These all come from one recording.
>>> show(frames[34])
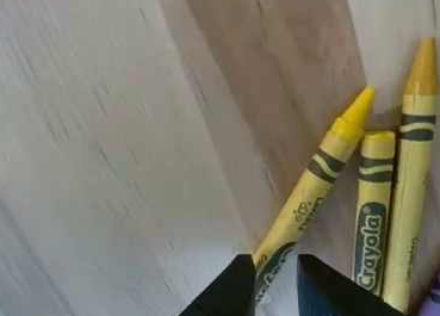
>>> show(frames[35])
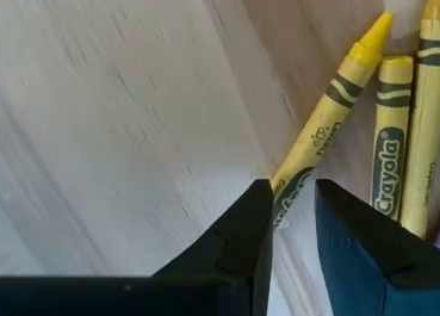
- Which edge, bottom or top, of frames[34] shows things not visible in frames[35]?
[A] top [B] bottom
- A
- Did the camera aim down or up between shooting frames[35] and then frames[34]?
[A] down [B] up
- B
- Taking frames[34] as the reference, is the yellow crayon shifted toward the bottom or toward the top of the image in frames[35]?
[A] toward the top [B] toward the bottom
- A
